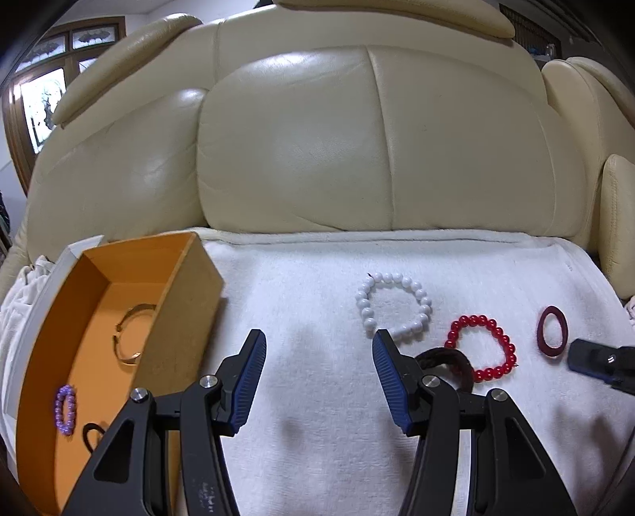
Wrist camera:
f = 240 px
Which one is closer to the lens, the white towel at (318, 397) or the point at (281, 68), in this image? The white towel at (318, 397) is closer to the camera.
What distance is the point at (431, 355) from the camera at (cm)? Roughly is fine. Roughly 14 centimetres from the viewpoint.
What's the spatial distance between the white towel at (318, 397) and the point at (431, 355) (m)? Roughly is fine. Estimated: 0.08 metres.
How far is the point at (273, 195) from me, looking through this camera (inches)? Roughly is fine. The camera is 10 inches from the point at (273, 195).
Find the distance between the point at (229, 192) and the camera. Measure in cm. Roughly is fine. Estimated at 27 centimetres.
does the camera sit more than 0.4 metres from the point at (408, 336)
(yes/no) No
